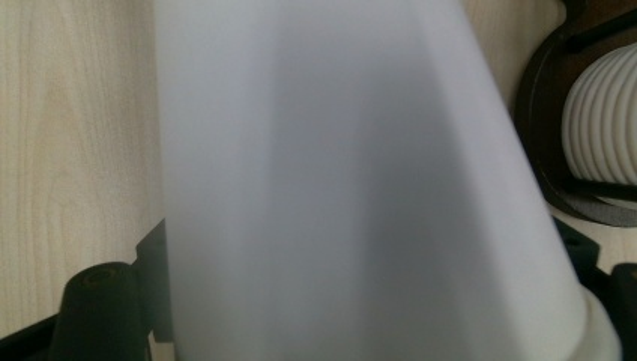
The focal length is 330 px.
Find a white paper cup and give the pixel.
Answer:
(353, 187)

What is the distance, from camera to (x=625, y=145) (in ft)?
0.406

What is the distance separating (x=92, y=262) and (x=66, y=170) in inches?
1.70

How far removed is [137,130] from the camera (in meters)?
0.147

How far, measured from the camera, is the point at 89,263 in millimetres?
149

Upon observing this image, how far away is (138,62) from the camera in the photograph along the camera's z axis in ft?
0.476

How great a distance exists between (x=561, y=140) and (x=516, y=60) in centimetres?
4.4

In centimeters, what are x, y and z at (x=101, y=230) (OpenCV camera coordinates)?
(-9.9, 2.3, 14.9)

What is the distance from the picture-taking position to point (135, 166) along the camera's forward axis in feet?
0.486

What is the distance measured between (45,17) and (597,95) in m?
0.237

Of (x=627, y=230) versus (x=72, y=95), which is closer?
(x=72, y=95)

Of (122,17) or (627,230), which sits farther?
(627,230)

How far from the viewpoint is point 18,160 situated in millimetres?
143

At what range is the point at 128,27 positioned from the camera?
144 millimetres

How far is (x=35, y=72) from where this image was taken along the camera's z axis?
0.464ft

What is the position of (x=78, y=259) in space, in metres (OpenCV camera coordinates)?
(-0.110, 0.037, 0.149)

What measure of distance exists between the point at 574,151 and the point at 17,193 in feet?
0.819
